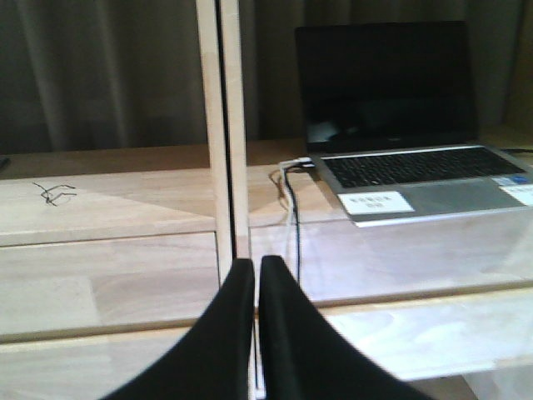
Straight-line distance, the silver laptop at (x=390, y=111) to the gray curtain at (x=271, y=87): 247 mm.
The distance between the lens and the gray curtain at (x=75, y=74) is 785 mm.
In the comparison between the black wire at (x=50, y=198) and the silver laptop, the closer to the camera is the black wire.
